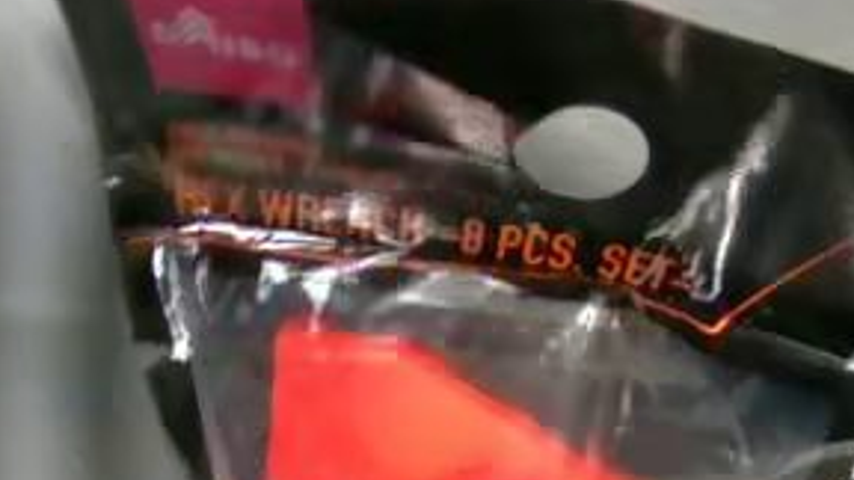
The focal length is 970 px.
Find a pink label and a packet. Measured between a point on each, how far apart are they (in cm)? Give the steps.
Pink label: pixel (197, 63), depth ≈ 8.3 cm
Packet: pixel (828, 297), depth ≈ 8.9 cm
Difference across the image ≈ 6.1 cm
Depth difference = 8.9 − 8.3 = 0.6 cm
Straight-line distance = √(difference across the image² + depth difference²) = √(6.1² + 0.6²) = 6.1 cm
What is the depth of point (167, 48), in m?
0.083
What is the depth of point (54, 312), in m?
0.093
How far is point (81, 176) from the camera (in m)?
0.090
